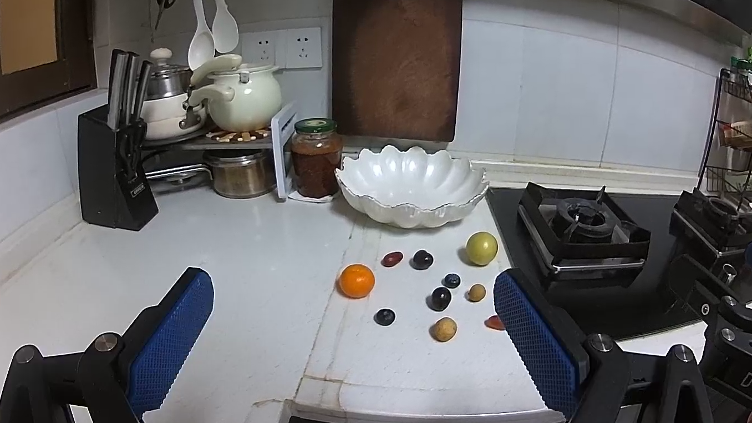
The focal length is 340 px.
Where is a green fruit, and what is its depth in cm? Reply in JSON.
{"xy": [482, 247], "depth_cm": 45.2}
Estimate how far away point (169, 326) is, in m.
0.078
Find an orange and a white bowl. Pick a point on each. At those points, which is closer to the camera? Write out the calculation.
Orange: pixel (355, 280), depth ≈ 40.9 cm
White bowl: pixel (413, 187), depth ≈ 70.5 cm
Comparison: 40.9 < 70.5
Answer: orange
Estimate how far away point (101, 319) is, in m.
0.340
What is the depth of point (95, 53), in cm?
62.8
